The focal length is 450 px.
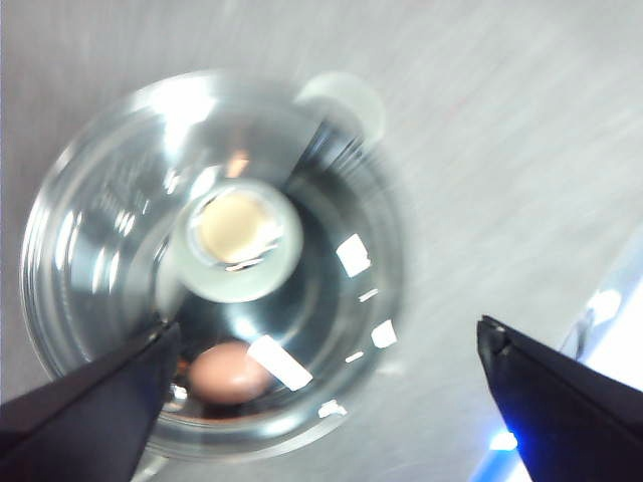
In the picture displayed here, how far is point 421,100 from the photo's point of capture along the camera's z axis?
0.51 metres

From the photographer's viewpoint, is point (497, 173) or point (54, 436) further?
point (497, 173)

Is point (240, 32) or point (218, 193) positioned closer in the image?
point (218, 193)

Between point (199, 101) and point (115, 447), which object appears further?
point (199, 101)

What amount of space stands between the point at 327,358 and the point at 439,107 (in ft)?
1.06

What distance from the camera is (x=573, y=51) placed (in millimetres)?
564

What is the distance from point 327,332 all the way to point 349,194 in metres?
0.11

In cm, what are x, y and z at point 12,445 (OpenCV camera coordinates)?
(-5.0, 3.2, 7.1)

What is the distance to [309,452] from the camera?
1.318 feet

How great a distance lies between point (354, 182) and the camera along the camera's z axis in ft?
1.08

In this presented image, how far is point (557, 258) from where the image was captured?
0.49 m

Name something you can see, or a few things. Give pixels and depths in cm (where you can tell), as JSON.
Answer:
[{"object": "blurred glass lid", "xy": [216, 261]}, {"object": "egg", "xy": [229, 373], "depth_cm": 32.2}]

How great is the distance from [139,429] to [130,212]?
26.0cm

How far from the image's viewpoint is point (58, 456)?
0.08 meters

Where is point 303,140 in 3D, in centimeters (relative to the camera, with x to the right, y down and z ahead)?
(-1.8, -7.2, 32.4)

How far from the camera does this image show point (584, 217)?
0.51 metres

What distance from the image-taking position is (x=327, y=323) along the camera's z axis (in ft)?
1.18

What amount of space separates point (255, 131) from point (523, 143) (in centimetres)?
34.1
